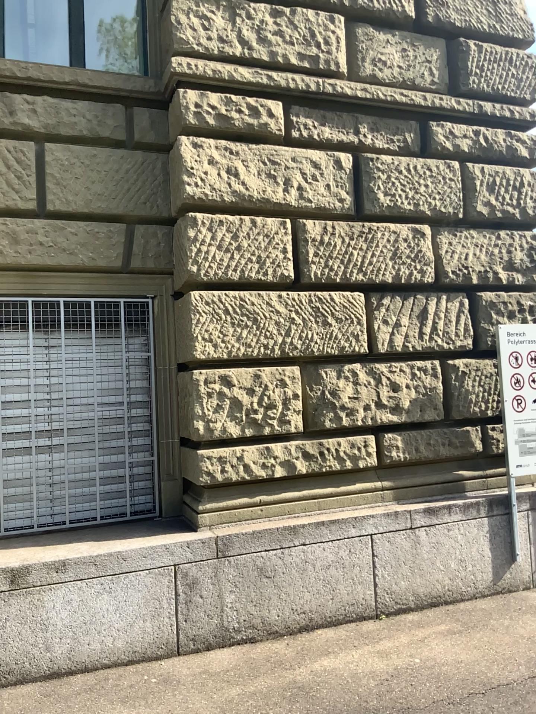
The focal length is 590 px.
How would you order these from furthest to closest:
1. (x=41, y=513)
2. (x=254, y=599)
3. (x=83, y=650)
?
(x=41, y=513) > (x=254, y=599) > (x=83, y=650)

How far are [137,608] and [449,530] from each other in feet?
7.08

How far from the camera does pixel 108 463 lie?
4.11 m

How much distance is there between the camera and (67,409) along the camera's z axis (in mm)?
4039

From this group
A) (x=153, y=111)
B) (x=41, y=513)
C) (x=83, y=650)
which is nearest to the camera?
(x=83, y=650)

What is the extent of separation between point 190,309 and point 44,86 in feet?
5.79

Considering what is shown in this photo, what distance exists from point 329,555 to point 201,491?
91cm

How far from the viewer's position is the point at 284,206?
4059mm

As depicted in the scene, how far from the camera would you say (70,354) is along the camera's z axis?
405 centimetres

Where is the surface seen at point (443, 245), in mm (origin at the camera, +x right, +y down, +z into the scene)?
(1336, -784, 4488)

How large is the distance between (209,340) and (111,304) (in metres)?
0.84

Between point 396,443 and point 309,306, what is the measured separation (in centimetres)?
115

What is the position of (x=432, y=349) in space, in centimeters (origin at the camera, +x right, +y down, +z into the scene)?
(122, 0, 437)

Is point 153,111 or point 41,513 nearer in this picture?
point 41,513

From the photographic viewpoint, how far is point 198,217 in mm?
3812

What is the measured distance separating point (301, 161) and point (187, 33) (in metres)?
1.11

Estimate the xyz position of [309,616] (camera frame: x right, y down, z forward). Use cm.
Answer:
(27, 167, 371)

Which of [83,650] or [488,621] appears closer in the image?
[83,650]

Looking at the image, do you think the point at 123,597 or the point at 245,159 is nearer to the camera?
the point at 123,597

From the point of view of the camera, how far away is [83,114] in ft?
13.0

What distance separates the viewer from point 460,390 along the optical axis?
4434 mm

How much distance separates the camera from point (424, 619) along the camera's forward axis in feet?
12.5

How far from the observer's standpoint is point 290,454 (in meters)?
3.89
